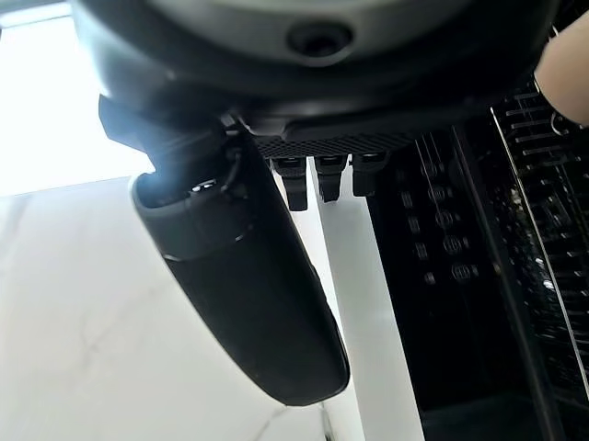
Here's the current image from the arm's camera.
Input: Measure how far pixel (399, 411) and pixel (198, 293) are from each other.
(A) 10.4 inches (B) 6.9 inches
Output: B
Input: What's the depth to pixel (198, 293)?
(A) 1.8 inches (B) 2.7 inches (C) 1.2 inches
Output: B
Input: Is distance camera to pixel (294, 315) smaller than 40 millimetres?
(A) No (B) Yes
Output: A
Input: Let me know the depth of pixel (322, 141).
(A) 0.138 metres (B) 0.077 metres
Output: B
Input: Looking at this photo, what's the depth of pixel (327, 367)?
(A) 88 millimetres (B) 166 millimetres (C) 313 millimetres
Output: A
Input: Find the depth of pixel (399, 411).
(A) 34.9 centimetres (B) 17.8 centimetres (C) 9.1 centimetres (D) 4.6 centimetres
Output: B
